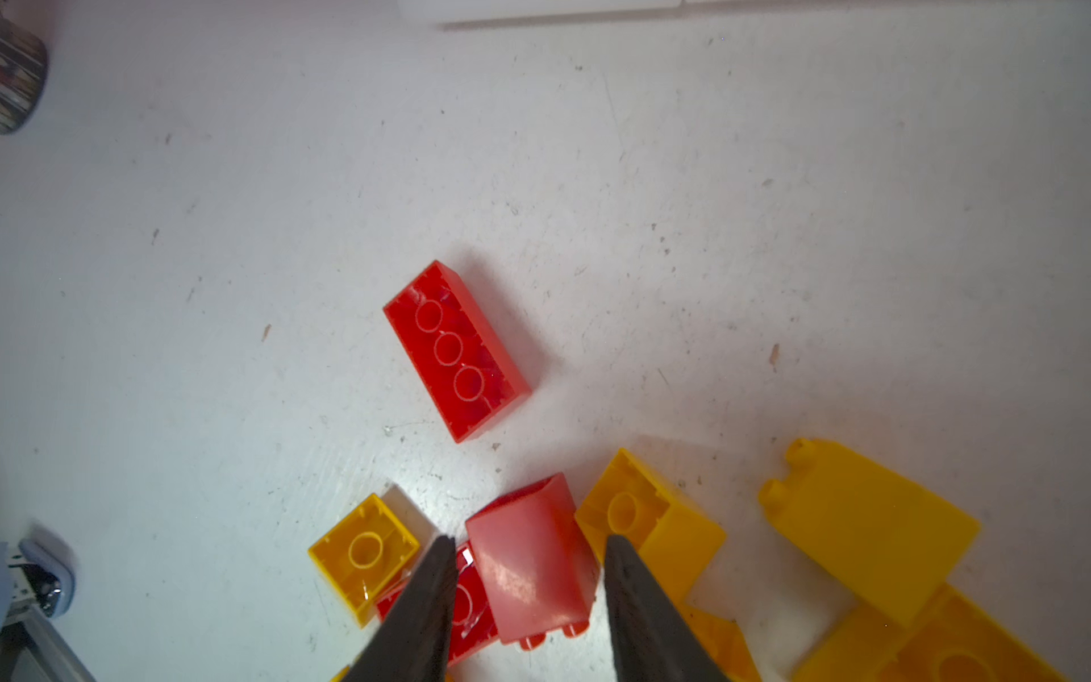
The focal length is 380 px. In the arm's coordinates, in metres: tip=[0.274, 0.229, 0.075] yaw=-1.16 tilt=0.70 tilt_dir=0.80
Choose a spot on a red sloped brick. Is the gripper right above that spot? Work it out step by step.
Red sloped brick: pixel (532, 561)
Where the gripper would land: (550, 520)
Gap right in the picture: about -0.007 m
Gap up in the picture: about -0.012 m
Picture right, in the arm's axes = (cos(yaw), sin(yaw)) = (cos(-1.16), sin(-1.16)) = (0.399, -0.917)
Picture up, in the arm's axes = (-sin(yaw), cos(yaw)) = (0.917, 0.399)
Move = gap right * picture right + gap up * picture up = -0.007 * (0.399, -0.917) + (-0.012) * (0.917, 0.399) = (-0.014, 0.002) m
New position = tip + move = (0.274, 0.229) + (-0.014, 0.002) = (0.260, 0.231) m
Length of the move = sqrt((-0.014)^2 + 0.002^2) = 0.014 m
Lined up (within 0.02 m)? 0.014 < 0.02, so yes
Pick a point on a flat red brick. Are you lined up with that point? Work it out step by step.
Flat red brick: pixel (458, 351)
Where the gripper would land: (550, 520)
Gap right in the picture: about -0.041 m
Gap up in the picture: about 0.056 m
Picture right, in the arm's axes = (cos(yaw), sin(yaw)) = (cos(-1.16), sin(-1.16)) = (0.399, -0.917)
Picture up, in the arm's axes = (-sin(yaw), cos(yaw)) = (0.917, 0.399)
Move = gap right * picture right + gap up * picture up = -0.041 * (0.399, -0.917) + 0.056 * (0.917, 0.399) = (0.035, 0.060) m
New position = tip + move = (0.274, 0.229) + (0.035, 0.060) = (0.309, 0.289) m
Length of the move = sqrt(0.035^2 + 0.060^2) = 0.069 m
Lined up (within 0.02 m)? 0.069 >= 0.02, so no
